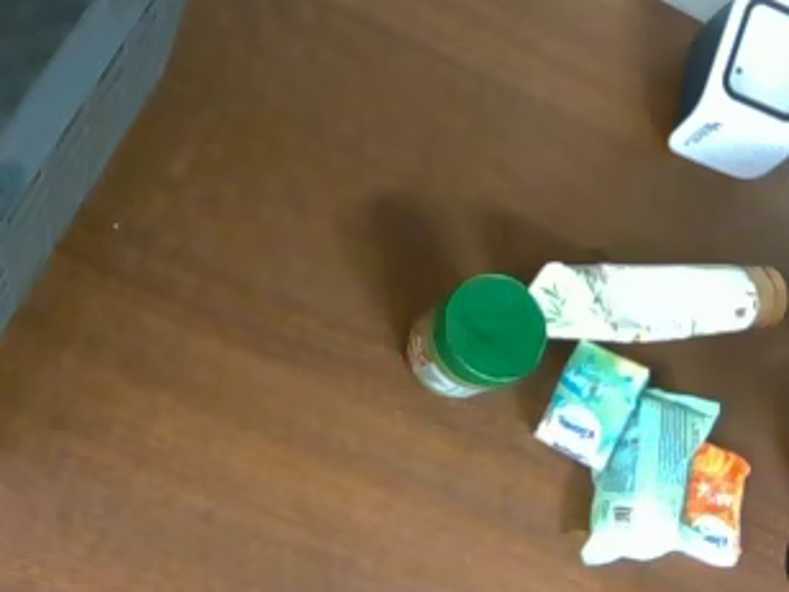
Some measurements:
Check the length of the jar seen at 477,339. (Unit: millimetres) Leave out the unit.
92
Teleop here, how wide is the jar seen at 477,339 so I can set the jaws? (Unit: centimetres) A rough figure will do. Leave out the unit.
6
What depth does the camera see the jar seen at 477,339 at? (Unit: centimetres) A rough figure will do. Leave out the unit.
50
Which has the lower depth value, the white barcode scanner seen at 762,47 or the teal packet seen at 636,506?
teal packet
